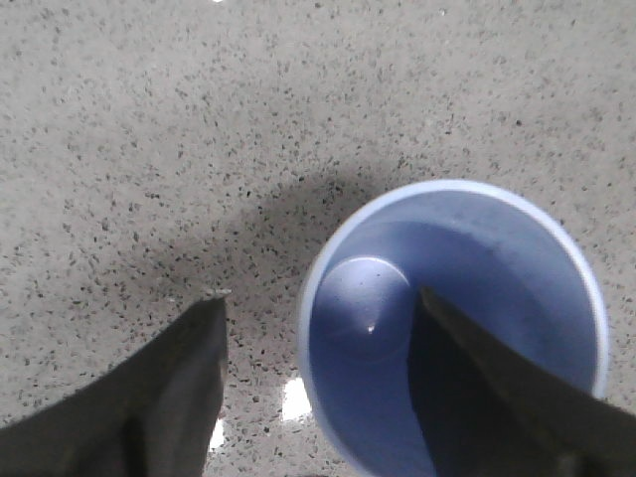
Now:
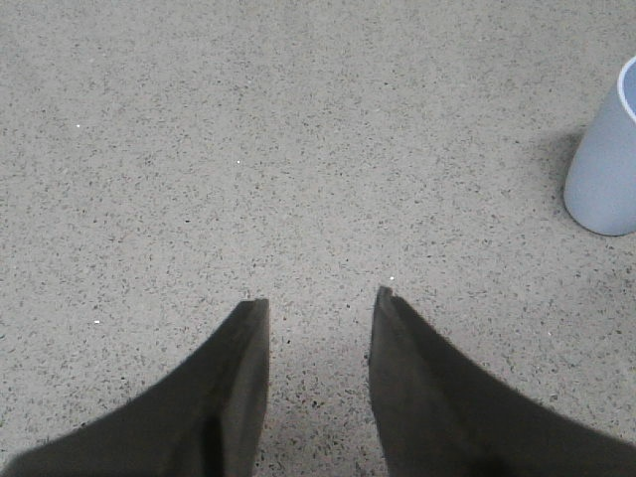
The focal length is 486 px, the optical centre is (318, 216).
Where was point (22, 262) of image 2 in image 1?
out of view
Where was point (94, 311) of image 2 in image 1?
out of view
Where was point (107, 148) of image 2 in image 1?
out of view
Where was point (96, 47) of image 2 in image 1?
out of view
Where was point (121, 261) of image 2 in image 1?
out of view
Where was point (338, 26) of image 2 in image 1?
out of view
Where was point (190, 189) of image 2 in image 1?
out of view
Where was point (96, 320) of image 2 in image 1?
out of view
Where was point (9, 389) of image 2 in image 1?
out of view
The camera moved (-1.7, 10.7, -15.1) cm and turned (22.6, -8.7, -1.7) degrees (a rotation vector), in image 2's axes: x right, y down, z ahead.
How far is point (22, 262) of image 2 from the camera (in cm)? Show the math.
Same point in image 1: out of view, so can't triangulate
Depth by eye ≈ 33.0 cm
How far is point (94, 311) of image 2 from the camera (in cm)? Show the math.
Same point in image 1: out of view, so can't triangulate
Depth by eye ≈ 31.2 cm
